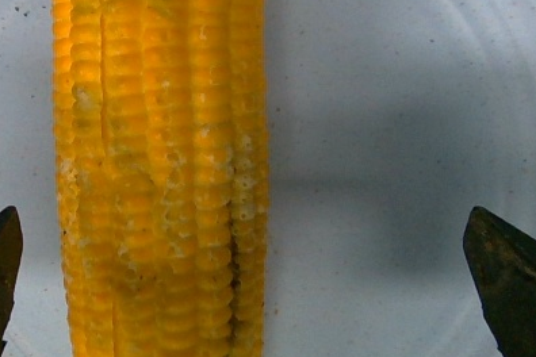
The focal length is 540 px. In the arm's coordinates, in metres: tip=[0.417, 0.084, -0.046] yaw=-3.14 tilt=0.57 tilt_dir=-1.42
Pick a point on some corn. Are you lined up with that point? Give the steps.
Corn: pixel (159, 85)
Where the gripper would land: (231, 213)
Error right in the image ~ -0.014 m
Error up in the image ~ 0.025 m
Image right, in the arm's axes = (cos(yaw), sin(yaw)) = (cos(-3.14), sin(-3.14)) = (-1.000, -0.002)
Image up, in the arm's axes = (-sin(yaw), cos(yaw)) = (0.002, -1.000)
Move = error right * image right + error up * image up = -0.014 * (-1.000, -0.002) + 0.025 * (0.002, -1.000) = (0.014, -0.025) m
Target = tip + move = (0.417, 0.084) + (0.014, -0.025) = (0.431, 0.059) m
Length of the move = sqrt(0.014**2 + (-0.025)**2) = 0.029 m
Lined up (within 0.02 m)? 0.029 >= 0.02, so no
